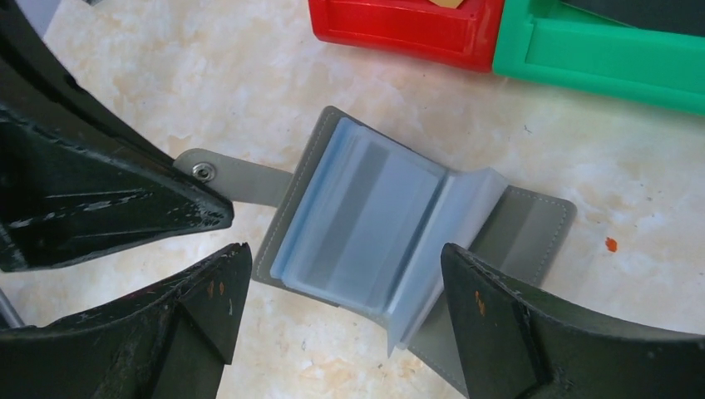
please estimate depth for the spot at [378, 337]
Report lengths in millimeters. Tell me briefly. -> The spot at [378, 337] sits 218 millimeters from the camera.
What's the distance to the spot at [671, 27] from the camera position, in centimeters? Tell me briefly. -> The estimated depth of the spot at [671, 27] from the camera is 17.8 centimeters.
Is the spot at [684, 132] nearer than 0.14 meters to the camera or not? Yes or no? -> No
